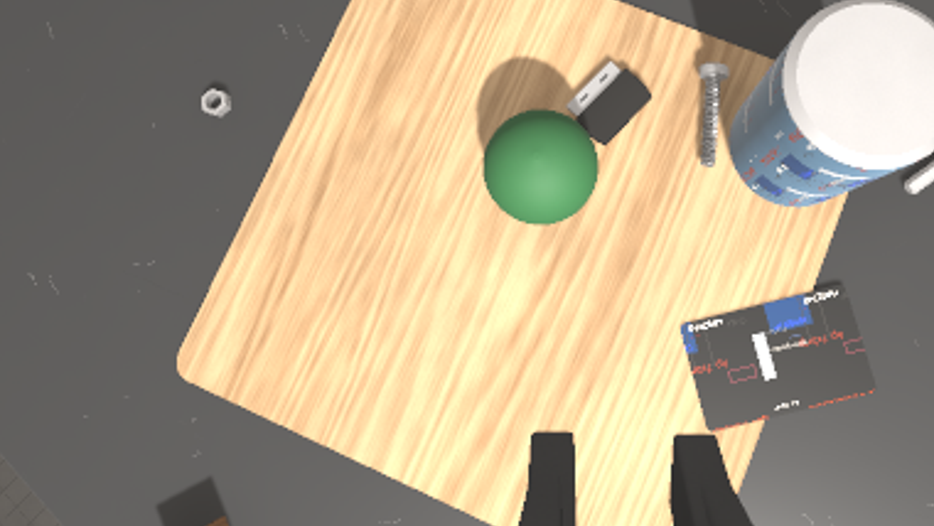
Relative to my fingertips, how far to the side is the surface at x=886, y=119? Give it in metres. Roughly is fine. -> right 0.11 m
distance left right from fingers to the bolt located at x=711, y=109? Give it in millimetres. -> right 68 mm
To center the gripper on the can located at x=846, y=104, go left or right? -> right
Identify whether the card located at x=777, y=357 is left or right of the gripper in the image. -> right
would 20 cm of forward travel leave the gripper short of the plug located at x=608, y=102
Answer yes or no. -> yes
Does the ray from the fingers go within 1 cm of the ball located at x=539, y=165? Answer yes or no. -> no
